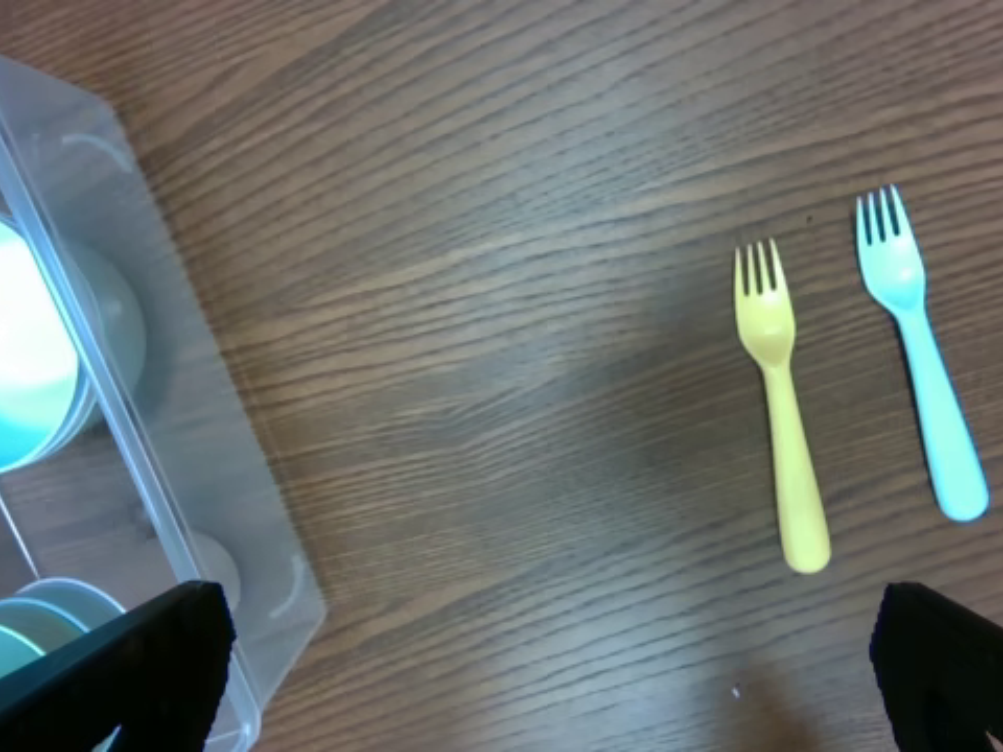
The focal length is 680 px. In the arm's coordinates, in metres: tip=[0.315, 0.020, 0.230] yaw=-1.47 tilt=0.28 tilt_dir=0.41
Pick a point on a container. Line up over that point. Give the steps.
Container: at (1, 143)
Spot straight below the gripper: (587, 368)
Offset right in the picture: about -0.212 m
Offset up in the picture: about 0.093 m
Picture right, in the arm's axes = (cos(yaw), sin(yaw)) = (cos(-1.47), sin(-1.47)) = (0.101, -0.995)
Picture up, in the arm's axes = (-sin(yaw), cos(yaw)) = (0.995, 0.101)
Move = offset right * picture right + offset up * picture up = -0.212 * (0.101, -0.995) + 0.093 * (0.995, 0.101) = (0.071, 0.220) m
New position = tip + move = (0.315, 0.020) + (0.071, 0.220) = (0.386, 0.240) m
Length of the move = sqrt(0.071^2 + 0.220^2) = 0.231 m
Lined up before the move (within 0.02 m)? 0.231 >= 0.02, so no
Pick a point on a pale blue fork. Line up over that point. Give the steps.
Pale blue fork: at (889, 247)
Spot straight below the gripper: (587, 368)
Offset right in the picture: about 0.133 m
Offset up in the picture: about 0.058 m
Picture right, in the arm's axes = (cos(yaw), sin(yaw)) = (cos(-1.47), sin(-1.47)) = (0.101, -0.995)
Picture up, in the arm's axes = (-sin(yaw), cos(yaw)) = (0.995, 0.101)
Move = offset right * picture right + offset up * picture up = 0.133 * (0.101, -0.995) + 0.058 * (0.995, 0.101) = (0.071, -0.126) m
New position = tip + move = (0.315, 0.020) + (0.071, -0.126) = (0.386, -0.106) m
Length of the move = sqrt(0.071^2 + (-0.126)^2) = 0.145 m
Lined up before the move (within 0.02 m)? 0.145 >= 0.02, so no
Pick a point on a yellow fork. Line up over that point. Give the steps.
Yellow fork: at (763, 306)
Spot straight below the gripper: (587, 368)
Offset right in the picture: about 0.080 m
Offset up in the picture: about 0.031 m
Picture right, in the arm's axes = (cos(yaw), sin(yaw)) = (cos(-1.47), sin(-1.47)) = (0.101, -0.995)
Picture up, in the arm's axes = (-sin(yaw), cos(yaw)) = (0.995, 0.101)
Move = offset right * picture right + offset up * picture up = 0.080 * (0.101, -0.995) + 0.031 * (0.995, 0.101) = (0.039, -0.076) m
New position = tip + move = (0.315, 0.020) + (0.039, -0.076) = (0.354, -0.056) m
Length of the move = sqrt(0.039^2 + (-0.076)^2) = 0.085 m
Lined up before the move (within 0.02 m)? 0.085 >= 0.02, so no
